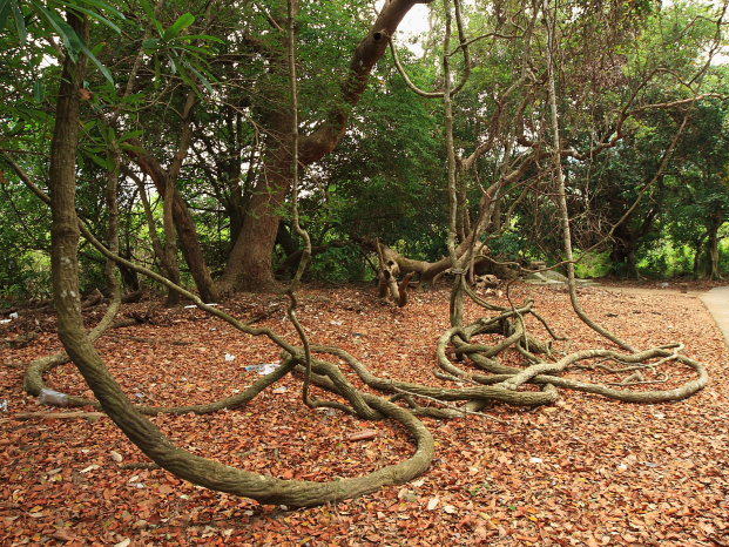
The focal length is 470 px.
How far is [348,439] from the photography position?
9.73 feet

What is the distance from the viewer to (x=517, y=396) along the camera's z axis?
3503 millimetres

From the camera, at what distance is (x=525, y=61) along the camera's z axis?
5199 mm

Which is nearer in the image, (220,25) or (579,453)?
(579,453)

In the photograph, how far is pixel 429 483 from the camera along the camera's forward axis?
2.51 meters

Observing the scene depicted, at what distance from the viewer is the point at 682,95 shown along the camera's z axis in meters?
11.7

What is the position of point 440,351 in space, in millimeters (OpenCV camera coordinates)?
(747, 766, 4665)

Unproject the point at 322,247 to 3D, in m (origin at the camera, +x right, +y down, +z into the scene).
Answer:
(-0.76, -0.47, 8.49)

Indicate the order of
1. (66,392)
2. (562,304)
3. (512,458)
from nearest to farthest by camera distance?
(512,458) < (66,392) < (562,304)

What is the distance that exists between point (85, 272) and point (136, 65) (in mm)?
6240

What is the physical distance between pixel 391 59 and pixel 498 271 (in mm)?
5398

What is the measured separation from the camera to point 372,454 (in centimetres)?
280

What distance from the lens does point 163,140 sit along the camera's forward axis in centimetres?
714

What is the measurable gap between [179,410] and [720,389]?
439cm

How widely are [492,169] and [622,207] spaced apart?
4.38 m

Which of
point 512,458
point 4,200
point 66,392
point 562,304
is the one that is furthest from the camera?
point 562,304

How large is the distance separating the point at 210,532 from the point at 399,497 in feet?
2.95

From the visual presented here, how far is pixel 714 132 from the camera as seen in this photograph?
11.8 meters

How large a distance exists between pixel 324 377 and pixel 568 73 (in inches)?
239

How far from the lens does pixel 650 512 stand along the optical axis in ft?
7.50

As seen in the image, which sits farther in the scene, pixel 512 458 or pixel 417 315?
pixel 417 315

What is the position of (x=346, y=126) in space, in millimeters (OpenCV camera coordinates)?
(-299, -2478, 7968)

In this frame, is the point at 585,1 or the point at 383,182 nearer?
the point at 585,1
